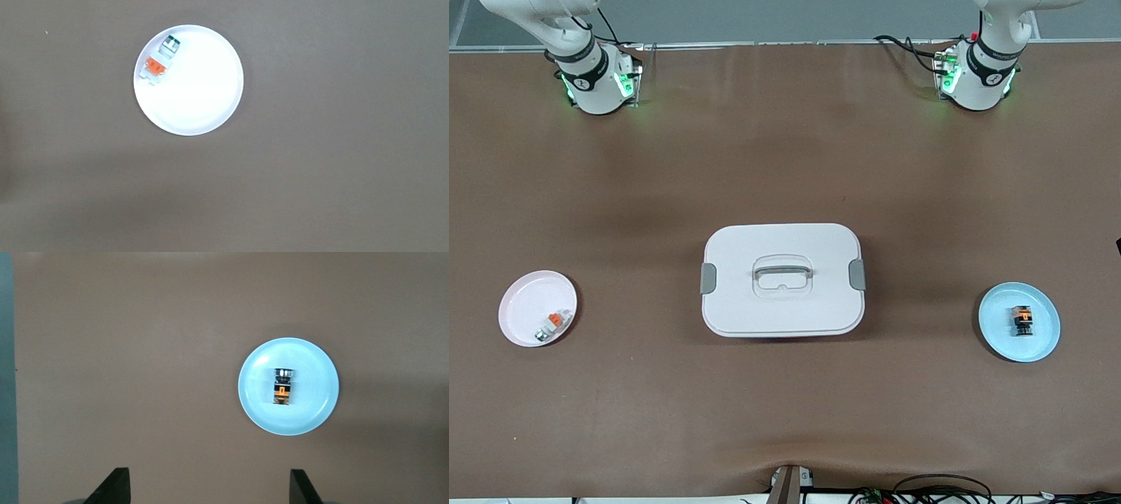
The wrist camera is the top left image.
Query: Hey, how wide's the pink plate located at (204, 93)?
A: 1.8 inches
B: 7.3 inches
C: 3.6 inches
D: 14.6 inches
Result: B
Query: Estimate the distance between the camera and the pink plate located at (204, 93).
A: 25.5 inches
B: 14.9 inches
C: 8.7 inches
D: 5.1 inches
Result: A
